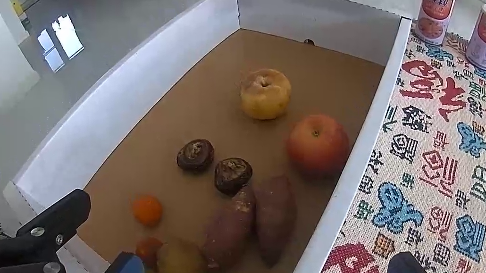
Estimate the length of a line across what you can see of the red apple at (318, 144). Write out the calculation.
Real span ≈ 6.4 cm
Opposite edges: (318, 114), (318, 177)
Apparent span = 177 - 114 = 63 px
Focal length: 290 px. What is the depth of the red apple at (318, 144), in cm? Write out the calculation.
Distance from the camera = focal length × real span / apparent span = 290 × 6.4 / 63 = 29.5 cm
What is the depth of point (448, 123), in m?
0.35
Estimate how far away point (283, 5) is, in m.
0.42
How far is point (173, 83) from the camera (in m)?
0.42
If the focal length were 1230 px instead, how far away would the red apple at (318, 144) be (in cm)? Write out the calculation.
Distance from the camera = focal length × real span / apparent span = 1230 × 6.4 / 63 = 125.0 cm
